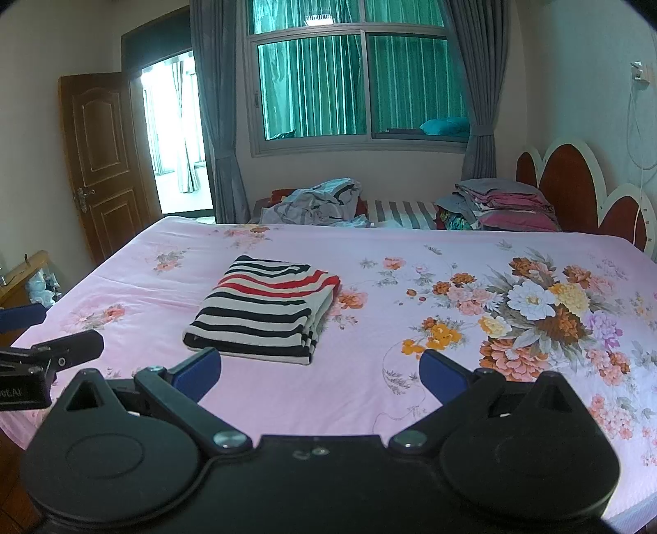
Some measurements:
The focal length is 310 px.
**delta depth the spot at x=112, y=153 vs the garment near x=263, y=310? (in m)**
About 1.42 m

**Estimate the real-world distance between the garment near x=263, y=310 and the spot at x=104, y=232. (in m)**
About 2.26 m

**depth of the spot at x=104, y=232 relative to the spot at x=326, y=288, how much more
(in m)**
About 1.41 m

**Estimate the distance between the camera and the spot at x=109, y=176. (in m)**
About 1.93 m

